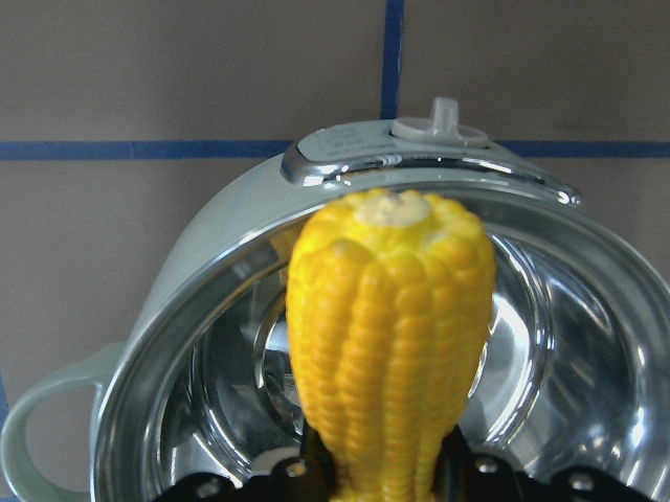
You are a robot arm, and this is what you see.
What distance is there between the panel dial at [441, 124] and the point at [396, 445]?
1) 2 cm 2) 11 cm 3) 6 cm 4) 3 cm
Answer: 2
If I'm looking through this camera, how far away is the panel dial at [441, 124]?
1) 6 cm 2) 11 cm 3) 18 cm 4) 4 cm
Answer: 3
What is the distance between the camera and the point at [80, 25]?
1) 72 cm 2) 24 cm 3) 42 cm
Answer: 2
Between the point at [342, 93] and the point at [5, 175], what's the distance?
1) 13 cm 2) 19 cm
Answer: 2
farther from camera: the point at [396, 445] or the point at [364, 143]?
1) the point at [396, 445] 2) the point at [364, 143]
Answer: 2
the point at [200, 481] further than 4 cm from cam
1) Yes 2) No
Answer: 1
